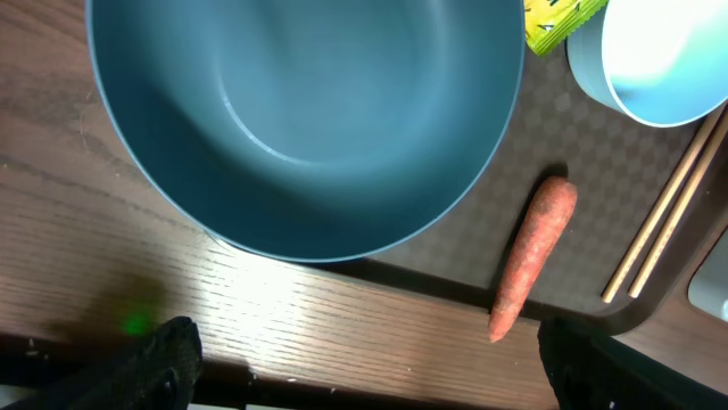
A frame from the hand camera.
**sideways offset the yellow-green snack packet at (554, 16) vs gripper
A rough figure will do. Reply in plain English.**
Lining my fingers up with the yellow-green snack packet at (554, 16) takes a sideways move of 10 cm right.

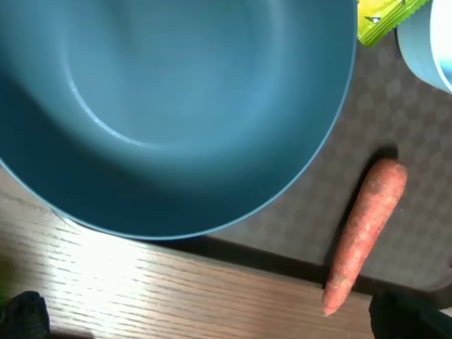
**sideways offset the carrot at (383, 185) vs gripper
A rough figure will do. Reply in plain English.**
Lining my fingers up with the carrot at (383, 185) takes a sideways move of 13 cm right.

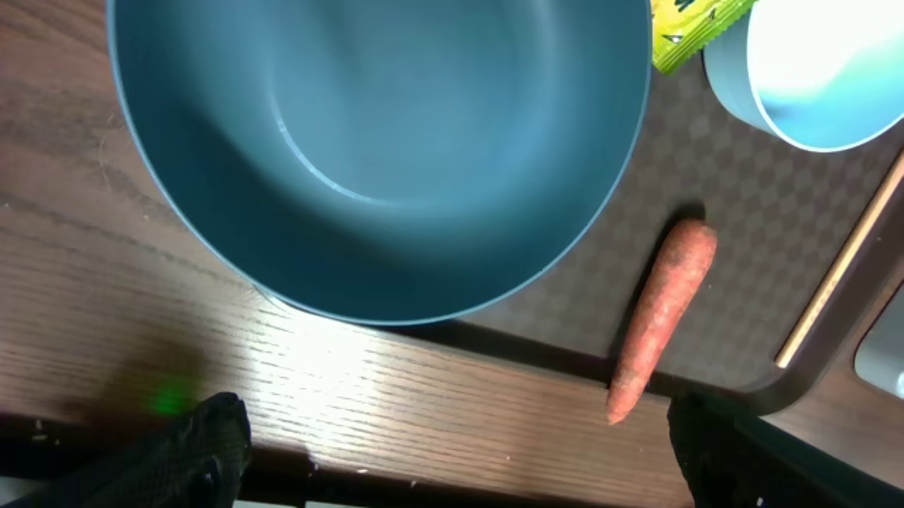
**sideways offset the yellow-green snack packet at (692, 21) vs gripper
A rough figure will do. Reply in plain English.**
Lining my fingers up with the yellow-green snack packet at (692, 21) takes a sideways move of 11 cm right.

